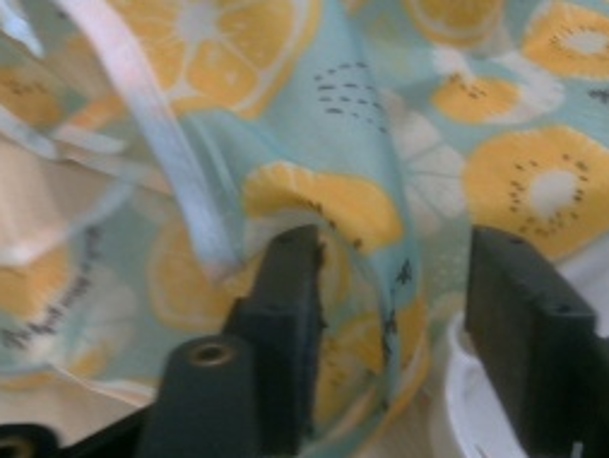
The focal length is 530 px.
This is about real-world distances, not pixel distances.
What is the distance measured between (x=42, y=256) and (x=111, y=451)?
127 mm

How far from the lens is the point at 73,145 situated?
192mm

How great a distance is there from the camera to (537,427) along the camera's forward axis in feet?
0.24

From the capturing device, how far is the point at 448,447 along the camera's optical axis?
4.88 inches

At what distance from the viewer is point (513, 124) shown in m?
0.17

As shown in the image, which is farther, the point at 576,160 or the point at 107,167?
the point at 107,167

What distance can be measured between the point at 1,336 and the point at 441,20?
0.585 ft

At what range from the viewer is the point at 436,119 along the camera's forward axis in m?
0.17

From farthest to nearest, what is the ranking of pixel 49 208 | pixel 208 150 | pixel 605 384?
pixel 49 208 → pixel 208 150 → pixel 605 384

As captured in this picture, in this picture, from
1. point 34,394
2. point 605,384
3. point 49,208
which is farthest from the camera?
point 49,208

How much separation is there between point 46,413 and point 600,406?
145 millimetres

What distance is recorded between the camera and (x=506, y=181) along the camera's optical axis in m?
0.15

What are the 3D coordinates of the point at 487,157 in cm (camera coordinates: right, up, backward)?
(5.7, 2.2, -15.9)

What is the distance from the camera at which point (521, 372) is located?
0.07m

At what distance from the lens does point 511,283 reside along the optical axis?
0.08 metres

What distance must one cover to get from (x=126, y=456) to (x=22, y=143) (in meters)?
0.17

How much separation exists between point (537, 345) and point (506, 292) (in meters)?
0.01

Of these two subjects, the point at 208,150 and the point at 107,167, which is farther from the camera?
the point at 107,167

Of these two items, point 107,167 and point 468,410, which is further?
point 107,167

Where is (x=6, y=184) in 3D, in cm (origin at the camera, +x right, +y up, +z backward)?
(-10.3, 1.6, -19.0)

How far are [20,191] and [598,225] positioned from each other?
0.633 feet

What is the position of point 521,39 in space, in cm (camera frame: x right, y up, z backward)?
(8.1, 7.0, -18.9)

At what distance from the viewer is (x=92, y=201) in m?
0.18
